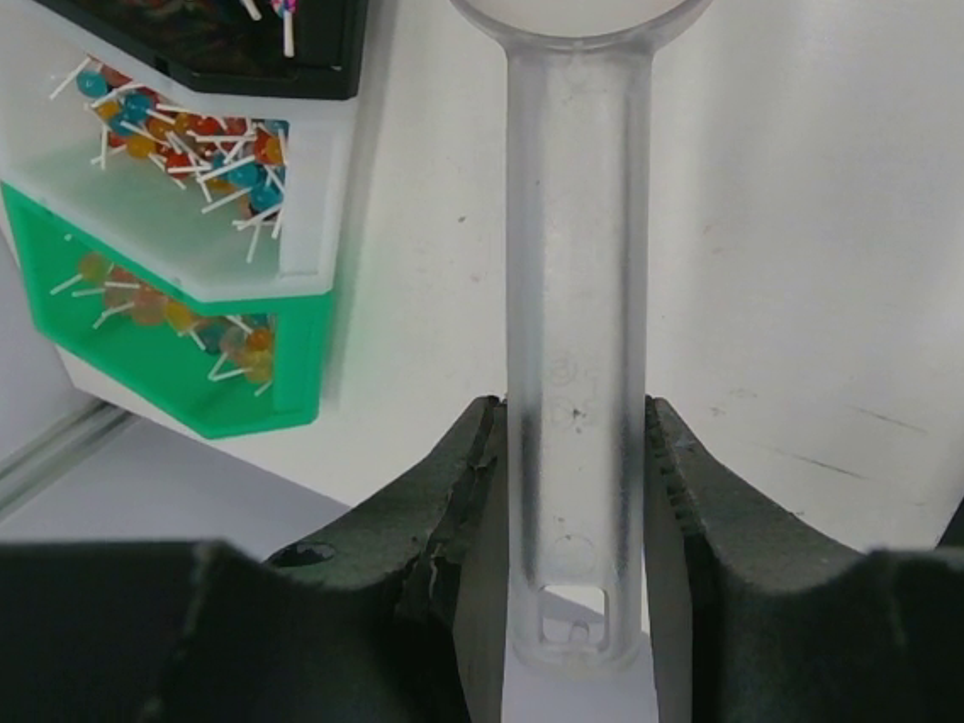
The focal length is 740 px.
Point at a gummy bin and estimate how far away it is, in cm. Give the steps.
Position in the image: (148, 357)
Opposite edges: (24, 284), (322, 384)
Span in pixels = sqrt((322 - 24)^2 + (384 - 284)^2) = 314 px
True span ≈ 19.2 cm
Depth = focal length * true span / span in pixels = 740 * 19.2 / 314 = 45.2 cm
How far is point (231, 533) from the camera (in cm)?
63.4
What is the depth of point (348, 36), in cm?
31.4
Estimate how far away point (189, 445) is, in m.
0.712
